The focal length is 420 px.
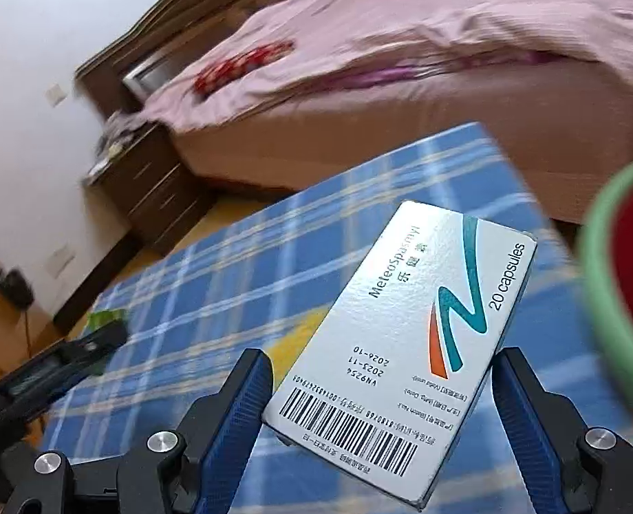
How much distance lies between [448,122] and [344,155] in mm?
377

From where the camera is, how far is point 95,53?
1.833 m

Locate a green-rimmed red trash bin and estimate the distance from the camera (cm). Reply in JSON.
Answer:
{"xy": [616, 326], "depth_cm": 15.7}

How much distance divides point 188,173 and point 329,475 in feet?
6.283

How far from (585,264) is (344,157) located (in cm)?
100.4

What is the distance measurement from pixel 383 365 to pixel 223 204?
198.7 cm

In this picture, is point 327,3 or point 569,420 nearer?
point 569,420

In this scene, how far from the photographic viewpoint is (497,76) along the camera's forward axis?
0.700 m

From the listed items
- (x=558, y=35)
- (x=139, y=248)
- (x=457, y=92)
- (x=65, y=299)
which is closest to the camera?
(x=558, y=35)

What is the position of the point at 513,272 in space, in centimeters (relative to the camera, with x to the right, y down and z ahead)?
(5.4, 0.5, 10.9)

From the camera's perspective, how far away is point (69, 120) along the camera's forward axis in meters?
1.828

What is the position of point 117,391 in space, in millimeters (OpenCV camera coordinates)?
(-207, 136, 387)

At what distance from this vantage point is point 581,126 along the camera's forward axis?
2.031 ft

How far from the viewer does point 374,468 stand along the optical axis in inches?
3.64

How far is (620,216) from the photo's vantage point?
211 millimetres

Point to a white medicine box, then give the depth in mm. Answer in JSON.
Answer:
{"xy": [409, 347], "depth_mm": 106}

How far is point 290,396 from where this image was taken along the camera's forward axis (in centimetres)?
10.5

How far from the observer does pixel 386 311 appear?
112 millimetres

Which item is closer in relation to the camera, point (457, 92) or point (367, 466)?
point (367, 466)
